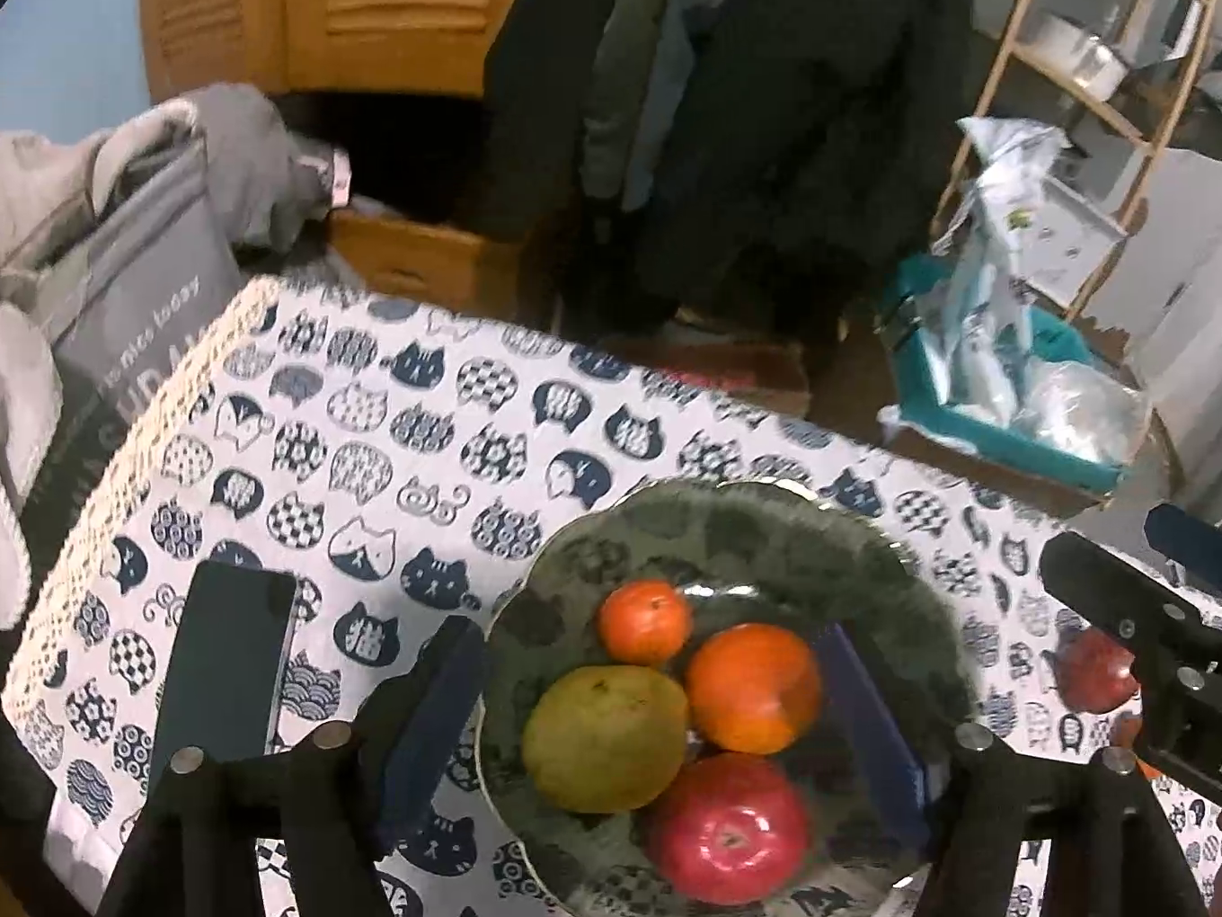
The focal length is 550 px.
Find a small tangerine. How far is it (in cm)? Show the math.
Position in the image: (646, 622)
Endpoints: (596, 622), (692, 622)
Span in pixels = 692 - 596 = 96 px
True span ≈ 4.7 cm
Depth = focal length × true span / span in pixels = 550 × 4.7 / 96 = 26.9 cm
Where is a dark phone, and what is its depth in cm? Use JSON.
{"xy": [224, 672], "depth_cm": 21.2}
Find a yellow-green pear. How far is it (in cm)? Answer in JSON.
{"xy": [606, 739], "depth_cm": 20.3}
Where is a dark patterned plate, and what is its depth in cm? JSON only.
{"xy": [745, 528], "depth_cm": 33.1}
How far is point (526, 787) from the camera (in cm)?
21.3
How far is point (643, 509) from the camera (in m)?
0.33
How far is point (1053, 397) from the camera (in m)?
0.50
